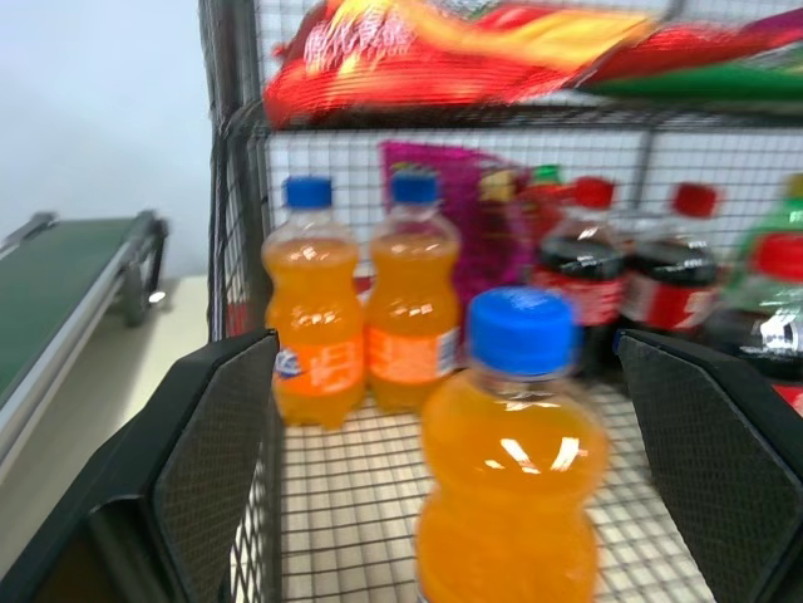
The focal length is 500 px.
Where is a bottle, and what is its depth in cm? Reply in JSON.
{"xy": [310, 254], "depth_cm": 29.9}
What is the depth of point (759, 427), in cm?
6.4
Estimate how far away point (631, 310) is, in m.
0.337
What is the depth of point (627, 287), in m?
0.337
